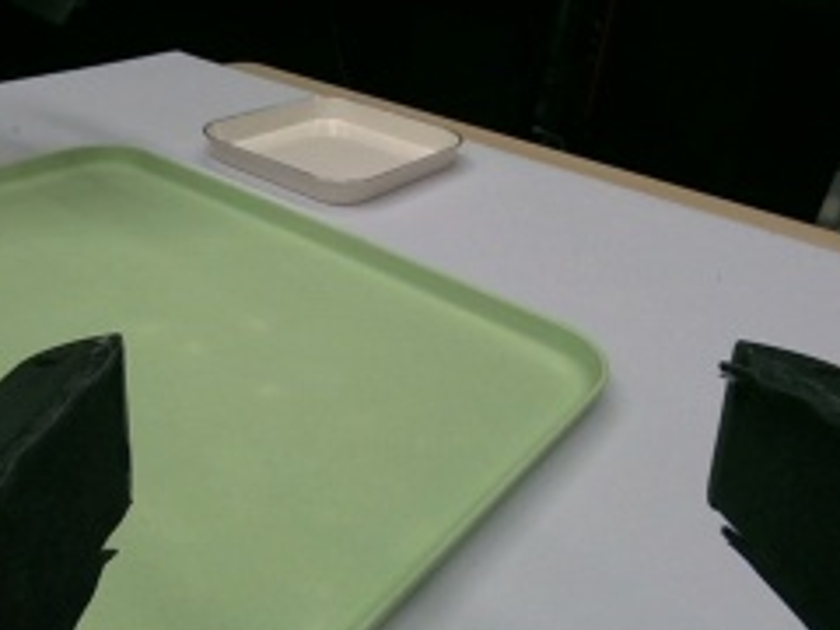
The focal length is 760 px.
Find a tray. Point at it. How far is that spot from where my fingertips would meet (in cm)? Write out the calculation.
Where the fingertips would meet: at (405, 362), depth ≈ 11.2 cm
Tray: at (334, 148), depth ≈ 58.3 cm
Ahead = object depth - fingertip depth = 58.3 - 11.2 = 47.1 cm
Right of the fingertips ≈ -1.7 cm
Down from the fingertips ≈ -13.6 cm
Distance = sqrt(ahead^2 + right^2 + down^2) = sqrt(47.1^2 + (-1.7)^2 + (-13.6)^2) = 49.1 cm
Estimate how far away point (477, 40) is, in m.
1.901
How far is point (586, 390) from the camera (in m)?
0.324
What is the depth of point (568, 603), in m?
0.238
